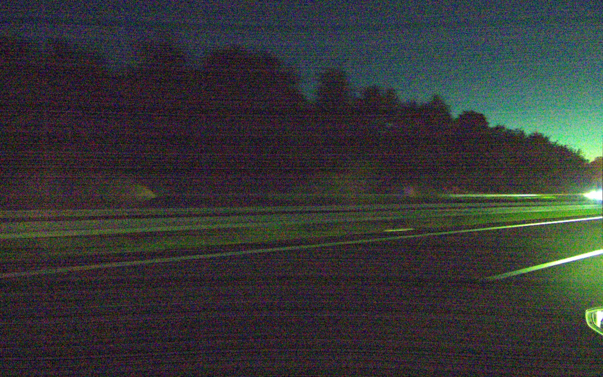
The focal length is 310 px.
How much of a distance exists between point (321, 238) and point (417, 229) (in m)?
4.15

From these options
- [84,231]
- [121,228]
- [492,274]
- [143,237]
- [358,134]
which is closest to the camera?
[492,274]

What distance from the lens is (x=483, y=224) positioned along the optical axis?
13.8 meters

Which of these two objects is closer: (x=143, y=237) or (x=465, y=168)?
(x=143, y=237)

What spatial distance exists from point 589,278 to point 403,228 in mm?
6394

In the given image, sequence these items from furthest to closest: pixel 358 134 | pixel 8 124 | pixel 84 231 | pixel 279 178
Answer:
pixel 358 134
pixel 279 178
pixel 8 124
pixel 84 231

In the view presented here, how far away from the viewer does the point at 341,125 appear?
42.4 meters

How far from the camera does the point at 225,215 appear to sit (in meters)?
9.63

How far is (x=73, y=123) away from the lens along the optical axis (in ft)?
85.9

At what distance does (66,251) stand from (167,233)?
6.87 feet

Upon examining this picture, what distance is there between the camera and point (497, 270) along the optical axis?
19.5ft

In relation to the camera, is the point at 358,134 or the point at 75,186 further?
the point at 358,134

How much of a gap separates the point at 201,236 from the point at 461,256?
254 inches

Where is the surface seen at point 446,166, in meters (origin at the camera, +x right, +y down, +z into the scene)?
(25.32, -4.23, 54.99)

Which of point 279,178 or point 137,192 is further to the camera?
point 279,178

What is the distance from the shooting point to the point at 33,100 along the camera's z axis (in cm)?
2406

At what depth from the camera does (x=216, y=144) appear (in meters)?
31.7

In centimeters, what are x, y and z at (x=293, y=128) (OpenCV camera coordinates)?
(-132, -804, 4144)

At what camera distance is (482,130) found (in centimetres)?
6352

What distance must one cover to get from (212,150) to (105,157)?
921 cm

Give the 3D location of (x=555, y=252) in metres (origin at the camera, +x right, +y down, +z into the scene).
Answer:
(6.43, 1.51, 7.89)

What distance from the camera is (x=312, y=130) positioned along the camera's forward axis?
137 ft

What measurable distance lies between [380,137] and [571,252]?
36.0 m
